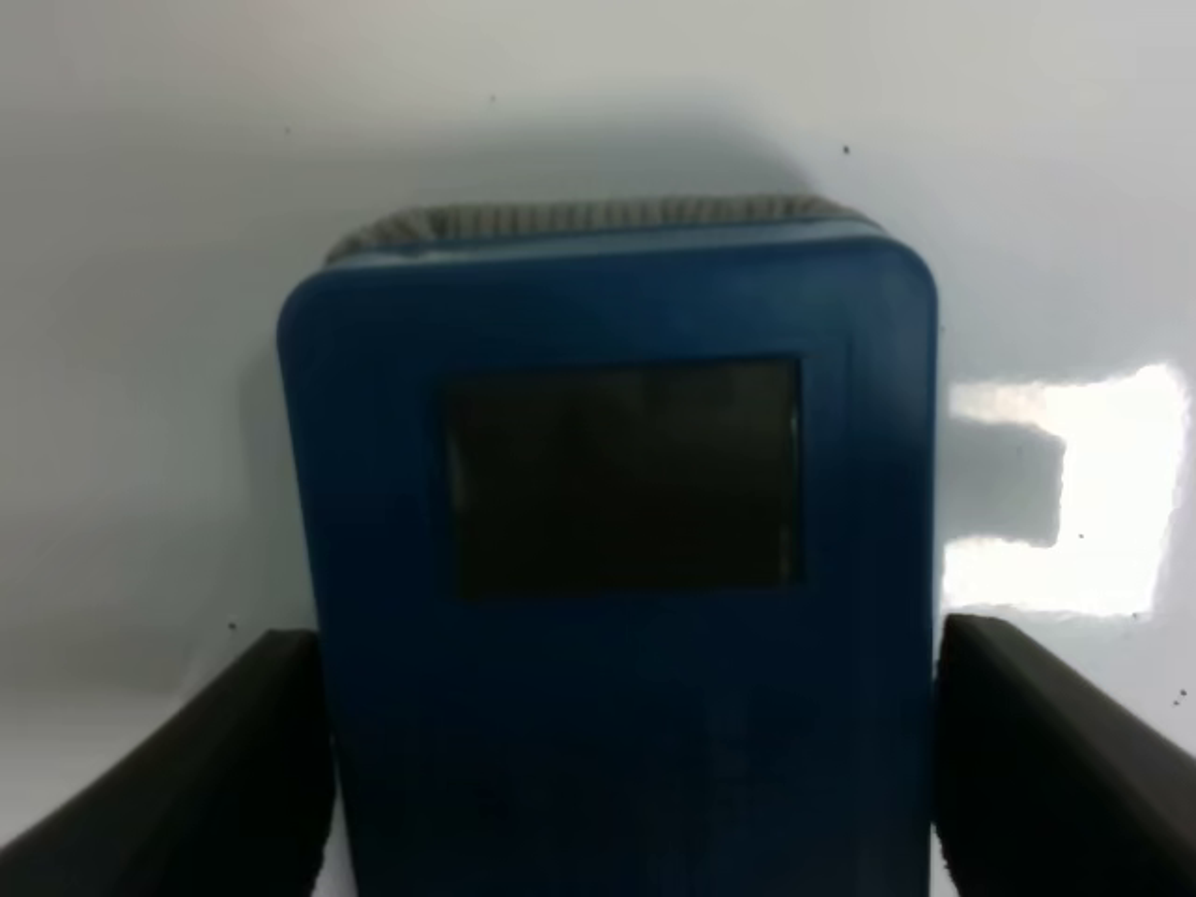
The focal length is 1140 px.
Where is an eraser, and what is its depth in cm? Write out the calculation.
Pixel: (628, 468)
Edges: (309, 555), (931, 555)
Size in pixels = 931 − 309 = 622 px
Physical size ≈ 5.1 cm
Depth = focal length × physical size ÷ size in pixels = 1140 × 5.1 ÷ 622 = 9.3 cm
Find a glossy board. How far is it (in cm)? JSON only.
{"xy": [189, 187], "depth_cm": 11.3}
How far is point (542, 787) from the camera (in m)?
0.098
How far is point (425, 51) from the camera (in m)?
0.111
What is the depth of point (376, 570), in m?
0.093
